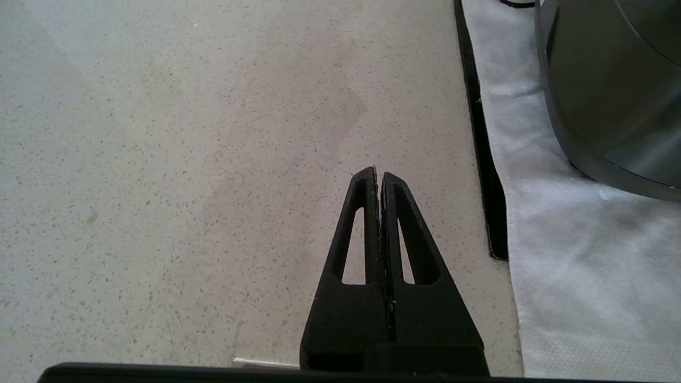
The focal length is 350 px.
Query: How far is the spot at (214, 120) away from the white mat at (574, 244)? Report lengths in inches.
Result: approx. 15.4 inches
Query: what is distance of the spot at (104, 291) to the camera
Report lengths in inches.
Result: approx. 12.1 inches
